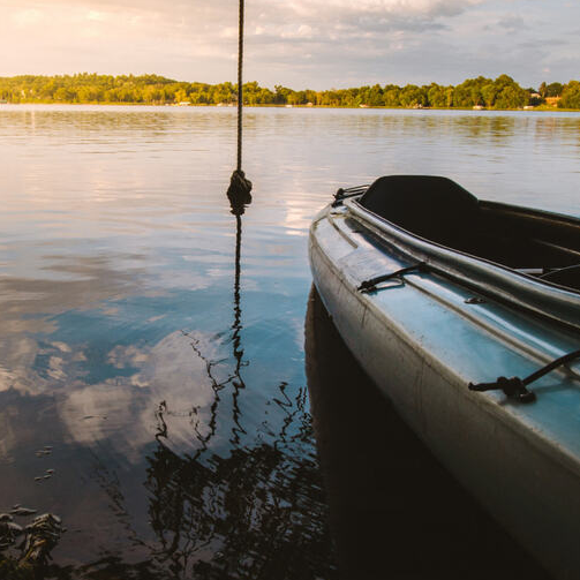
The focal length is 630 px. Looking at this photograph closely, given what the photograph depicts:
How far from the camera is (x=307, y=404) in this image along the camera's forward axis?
4.50 metres

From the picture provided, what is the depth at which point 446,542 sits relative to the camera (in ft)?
10.4

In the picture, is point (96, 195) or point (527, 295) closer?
point (527, 295)

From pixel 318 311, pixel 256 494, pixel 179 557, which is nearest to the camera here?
pixel 179 557

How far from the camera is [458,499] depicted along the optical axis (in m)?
3.53

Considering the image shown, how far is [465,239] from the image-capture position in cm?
571

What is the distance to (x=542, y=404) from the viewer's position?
91.1 inches

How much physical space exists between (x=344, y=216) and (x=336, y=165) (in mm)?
14883

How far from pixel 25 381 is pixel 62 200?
9.03 m

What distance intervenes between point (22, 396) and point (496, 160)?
20.9m

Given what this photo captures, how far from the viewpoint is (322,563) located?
2888 mm

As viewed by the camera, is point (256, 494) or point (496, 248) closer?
point (256, 494)

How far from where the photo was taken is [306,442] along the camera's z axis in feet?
13.0

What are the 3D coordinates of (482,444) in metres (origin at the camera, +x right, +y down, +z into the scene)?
(0.74, 0.59, 2.51)

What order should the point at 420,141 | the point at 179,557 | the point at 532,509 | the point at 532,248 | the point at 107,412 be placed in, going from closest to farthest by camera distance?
the point at 532,509 → the point at 179,557 → the point at 107,412 → the point at 532,248 → the point at 420,141

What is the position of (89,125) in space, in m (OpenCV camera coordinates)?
(-15.21, -12.50, 46.34)

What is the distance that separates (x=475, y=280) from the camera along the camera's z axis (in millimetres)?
3403

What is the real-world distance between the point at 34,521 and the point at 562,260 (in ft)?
13.5

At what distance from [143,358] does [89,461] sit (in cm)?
163

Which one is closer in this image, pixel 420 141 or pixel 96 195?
pixel 96 195

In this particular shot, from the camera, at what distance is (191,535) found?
2.99 m

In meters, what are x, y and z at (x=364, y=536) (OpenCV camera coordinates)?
(0.36, 1.20, 3.14)

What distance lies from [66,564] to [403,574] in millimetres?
1489
